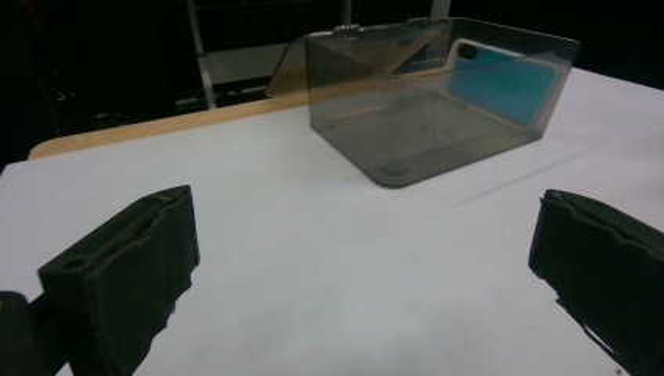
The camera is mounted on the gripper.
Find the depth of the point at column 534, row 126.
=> I'd say 354 millimeters.
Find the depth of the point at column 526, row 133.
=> I'd say 353 millimeters.
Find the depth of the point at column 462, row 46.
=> I'd say 440 millimeters.
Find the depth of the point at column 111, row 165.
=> I'd say 333 millimeters.
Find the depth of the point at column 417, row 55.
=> I'd say 443 millimeters.
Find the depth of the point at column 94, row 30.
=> I'd say 1415 millimeters.
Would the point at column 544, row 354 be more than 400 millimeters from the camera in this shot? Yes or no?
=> No.
